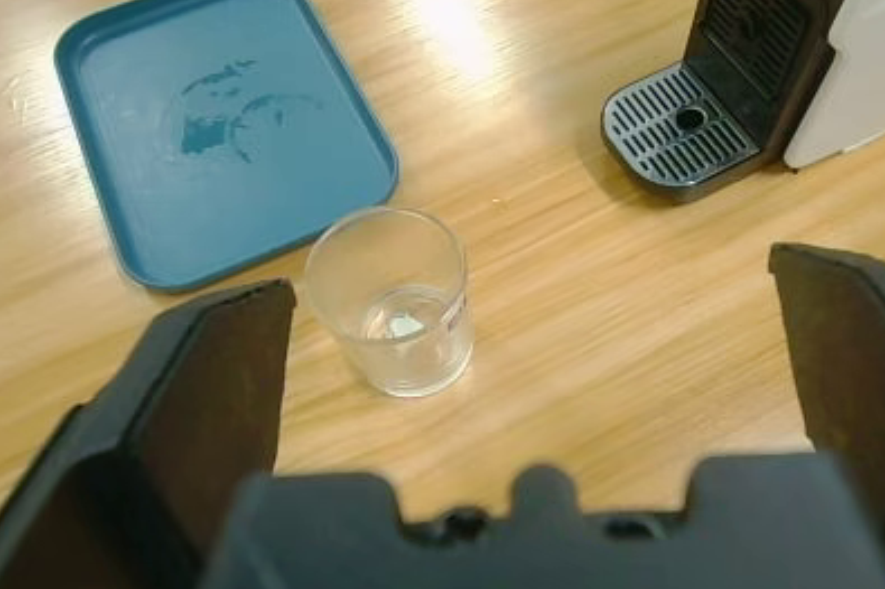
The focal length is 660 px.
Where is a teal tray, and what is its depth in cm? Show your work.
Position in the image: (218, 117)
Opposite edges: (90, 174), (346, 68)
Size in pixels = √((346 - 90)² + (174 - 68)²) = 277 px
Physical size ≈ 17.4 cm
Distance from the camera = focal length · physical size / size in pixels = 660 · 17.4 / 277 = 41.5 cm
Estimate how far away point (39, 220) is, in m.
0.405
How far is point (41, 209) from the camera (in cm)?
40.8
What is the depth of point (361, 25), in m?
0.472
